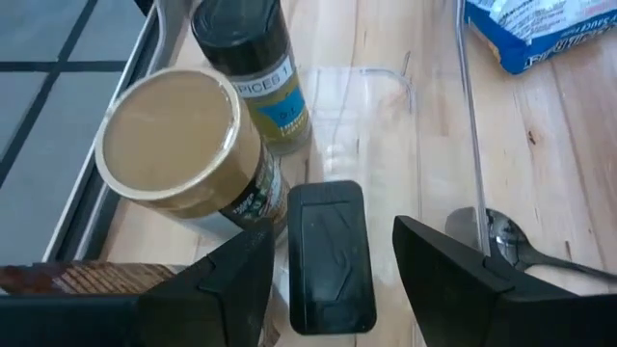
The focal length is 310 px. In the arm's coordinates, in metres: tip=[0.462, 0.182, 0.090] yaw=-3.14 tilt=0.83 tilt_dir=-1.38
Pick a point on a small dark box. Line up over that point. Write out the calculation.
Small dark box: at (330, 253)
Going straight down, the gripper lands at: (342, 237)
Gap right in the image ≈ -0.005 m
Gap up in the image ≈ -0.005 m
Image right, in the arm's axes = (cos(yaw), sin(yaw)) = (cos(-3.14), sin(-3.14)) = (-1.000, -0.002)
Image up, in the arm's axes = (-sin(yaw), cos(yaw)) = (0.002, -1.000)
Move = gap right · image right + gap up · image up = -0.005 · (-1.000, -0.002) + (-0.005) · (0.002, -1.000) = (0.005, 0.005) m
Target = tip + move = (0.462, 0.182) + (0.005, 0.005) = (0.467, 0.187) m
Distance to move = √(0.005² + 0.005²) = 0.007 m
Lined up to begin with (within 0.02 m)? 0.007 < 0.02, so yes
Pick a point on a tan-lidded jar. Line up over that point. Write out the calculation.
Tan-lidded jar: at (184, 145)
Going straight down, the gripper lands at: (342, 237)
Gap right in the image ≈ -0.052 m
Gap up in the image ≈ 0.028 m
Image right, in the arm's axes = (cos(yaw), sin(yaw)) = (cos(-3.14), sin(-3.14)) = (-1.000, -0.002)
Image up, in the arm's axes = (-sin(yaw), cos(yaw)) = (0.002, -1.000)
Move = gap right · image right + gap up · image up = -0.052 · (-1.000, -0.002) + 0.028 · (0.002, -1.000) = (0.052, -0.028) m
Target = tip + move = (0.462, 0.182) + (0.052, -0.028) = (0.514, 0.154) m
Distance to move = √(0.052² + (-0.028)²) = 0.059 m
Lined up to begin with (within 0.02 m)? 0.059 ≥ 0.02, so no
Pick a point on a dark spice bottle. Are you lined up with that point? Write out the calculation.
Dark spice bottle: at (253, 71)
Going straight down, the gripper lands at: (342, 237)
Gap right in the image ≈ -0.040 m
Gap up in the image ≈ 0.084 m
Image right, in the arm's axes = (cos(yaw), sin(yaw)) = (cos(-3.14), sin(-3.14)) = (-1.000, -0.002)
Image up, in the arm's axes = (-sin(yaw), cos(yaw)) = (0.002, -1.000)
Move = gap right · image right + gap up · image up = -0.040 · (-1.000, -0.002) + 0.084 · (0.002, -1.000) = (0.040, -0.084) m
Target = tip + move = (0.462, 0.182) + (0.040, -0.084) = (0.502, 0.098) m
Distance to move = √(0.040² + (-0.084)²) = 0.093 m
Lined up (within 0.02 m)? 0.093 ≥ 0.02, so no
